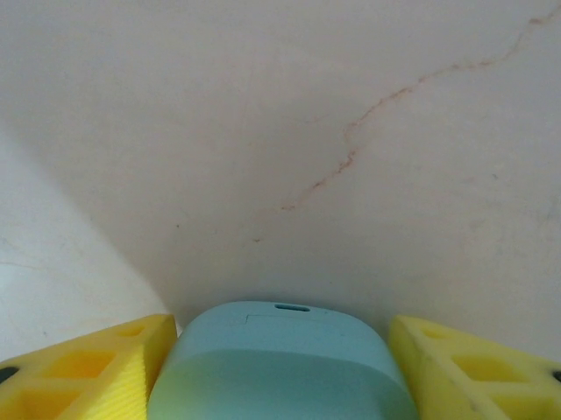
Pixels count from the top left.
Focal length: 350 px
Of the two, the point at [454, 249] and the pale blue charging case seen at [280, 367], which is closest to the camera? pale blue charging case seen at [280, 367]
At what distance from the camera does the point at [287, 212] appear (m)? 0.091
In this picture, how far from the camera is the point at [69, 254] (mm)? 98
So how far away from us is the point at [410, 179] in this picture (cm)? 8.7
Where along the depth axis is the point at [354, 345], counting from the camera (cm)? 7.6
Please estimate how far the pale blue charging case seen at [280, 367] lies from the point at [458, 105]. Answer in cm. 7.3
